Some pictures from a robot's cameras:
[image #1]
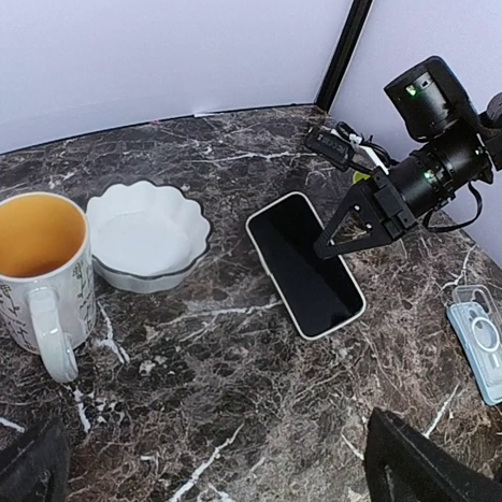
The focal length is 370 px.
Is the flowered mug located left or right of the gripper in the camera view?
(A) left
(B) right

A

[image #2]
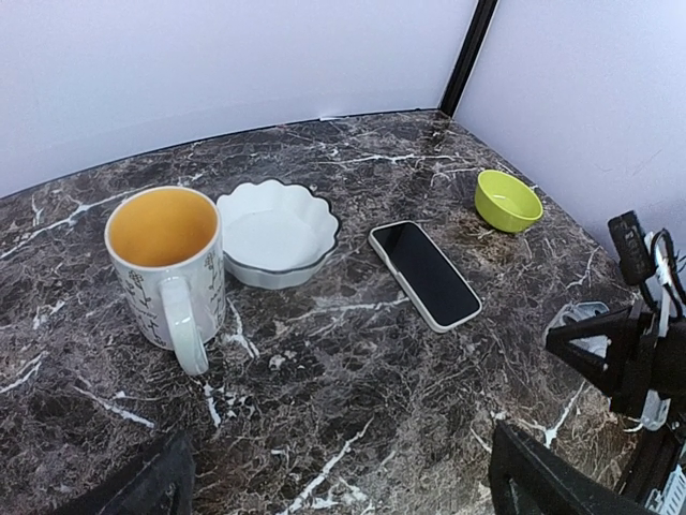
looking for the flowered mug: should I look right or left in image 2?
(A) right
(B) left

B

